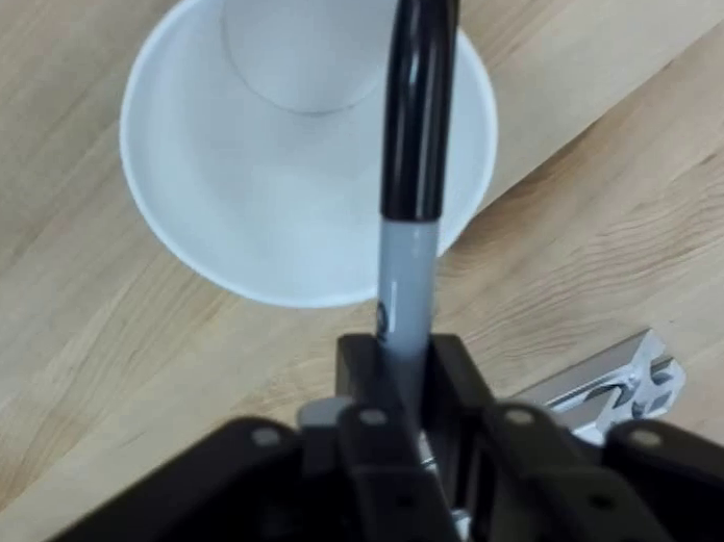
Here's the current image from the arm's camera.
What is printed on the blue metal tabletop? The tabletop isn't blue metal; it has a light brown wood grain.
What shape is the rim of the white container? The rim is round.
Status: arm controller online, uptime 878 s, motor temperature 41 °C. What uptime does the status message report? The reported uptime is 878 s.
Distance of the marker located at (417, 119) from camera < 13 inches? yes
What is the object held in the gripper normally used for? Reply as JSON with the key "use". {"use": "writing or drawing"}
